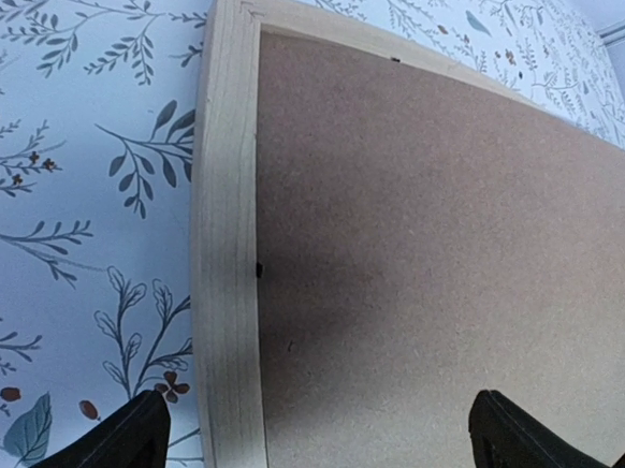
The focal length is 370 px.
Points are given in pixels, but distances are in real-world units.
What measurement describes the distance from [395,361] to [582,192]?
21.9 centimetres

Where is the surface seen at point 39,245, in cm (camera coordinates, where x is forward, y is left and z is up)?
(10.4, 9.6, -0.4)

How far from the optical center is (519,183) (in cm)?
19.4

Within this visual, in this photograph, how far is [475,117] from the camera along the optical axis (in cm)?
18.3

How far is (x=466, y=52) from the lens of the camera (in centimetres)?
22.8

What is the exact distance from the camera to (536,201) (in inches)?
7.89

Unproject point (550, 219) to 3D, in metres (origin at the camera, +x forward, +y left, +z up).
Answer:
(0.206, -0.156, 0.009)

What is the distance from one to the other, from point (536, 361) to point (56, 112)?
0.276m

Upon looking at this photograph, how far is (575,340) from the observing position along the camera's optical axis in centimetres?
21.1

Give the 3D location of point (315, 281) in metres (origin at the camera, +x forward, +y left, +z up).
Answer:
(0.132, -0.001, -0.017)

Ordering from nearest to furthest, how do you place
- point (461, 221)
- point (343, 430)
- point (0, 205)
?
1. point (0, 205)
2. point (343, 430)
3. point (461, 221)

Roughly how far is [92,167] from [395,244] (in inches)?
4.83

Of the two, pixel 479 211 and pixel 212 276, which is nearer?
pixel 212 276

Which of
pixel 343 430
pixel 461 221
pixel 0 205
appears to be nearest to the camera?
pixel 0 205

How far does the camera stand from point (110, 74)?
12.0 cm

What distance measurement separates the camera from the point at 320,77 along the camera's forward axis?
0.142m

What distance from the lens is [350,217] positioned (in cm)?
14.1

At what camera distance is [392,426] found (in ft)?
0.455

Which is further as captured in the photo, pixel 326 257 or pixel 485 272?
pixel 485 272

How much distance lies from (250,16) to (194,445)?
0.169 m

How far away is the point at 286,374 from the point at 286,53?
124 mm

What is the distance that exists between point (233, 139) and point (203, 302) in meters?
0.053

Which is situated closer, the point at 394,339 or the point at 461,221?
the point at 394,339
